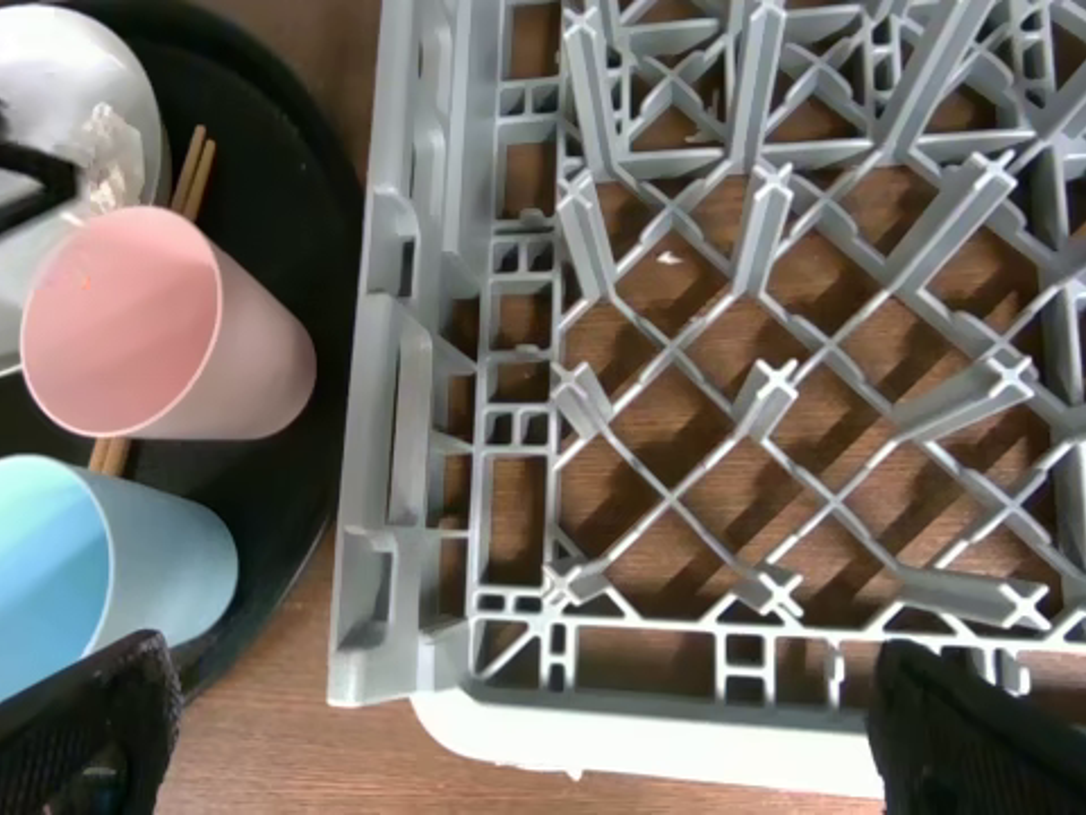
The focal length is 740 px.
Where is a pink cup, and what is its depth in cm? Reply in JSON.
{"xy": [166, 347], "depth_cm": 27.8}
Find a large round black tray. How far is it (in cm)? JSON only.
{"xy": [286, 200], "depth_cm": 33.8}
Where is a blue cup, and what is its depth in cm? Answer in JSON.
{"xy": [69, 558], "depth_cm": 28.1}
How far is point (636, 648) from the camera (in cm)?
27.1
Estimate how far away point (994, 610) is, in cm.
17.4
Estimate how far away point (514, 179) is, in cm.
31.3
